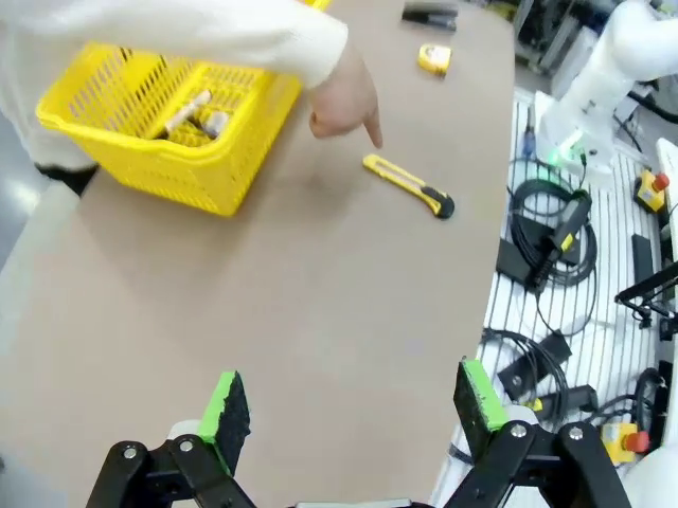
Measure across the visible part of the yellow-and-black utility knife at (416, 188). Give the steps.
Real span ≈ 14.1 cm
Edges: (369, 155), (452, 213)
Apparent span = sqrt((452 - 369)^2 + (213 - 155)^2) = 101 px
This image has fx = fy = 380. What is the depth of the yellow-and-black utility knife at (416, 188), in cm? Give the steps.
Distance from the camera = focal length * real span / apparent span = 380 * 14.1 / 101 = 53.0 cm
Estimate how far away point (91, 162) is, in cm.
51.5
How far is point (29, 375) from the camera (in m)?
0.378
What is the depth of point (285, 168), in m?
0.516
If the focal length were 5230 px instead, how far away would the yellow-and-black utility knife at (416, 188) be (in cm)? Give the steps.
Distance from the camera = focal length * real span / apparent span = 5230 * 14.1 / 101 = 730.1 cm
